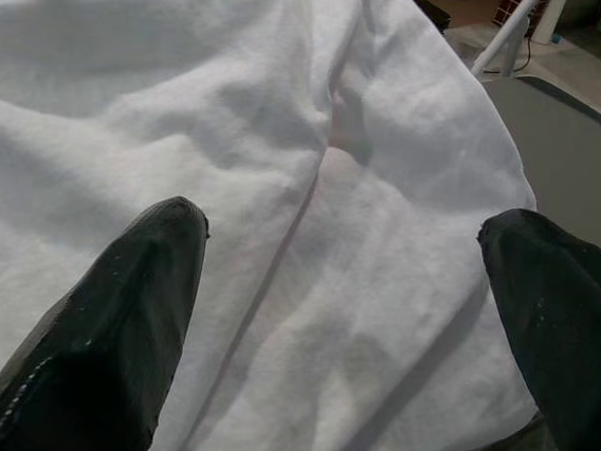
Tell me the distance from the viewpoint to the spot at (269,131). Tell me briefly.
Its depth is about 143 millimetres.

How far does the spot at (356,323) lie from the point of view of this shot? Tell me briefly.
Approximately 158 millimetres.

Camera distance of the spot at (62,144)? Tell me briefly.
That's 137 millimetres.

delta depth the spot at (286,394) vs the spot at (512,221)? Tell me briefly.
It's 56 millimetres farther away.

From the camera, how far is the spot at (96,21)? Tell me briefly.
The camera is 133 millimetres from the spot at (96,21).

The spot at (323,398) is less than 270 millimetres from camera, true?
Yes.

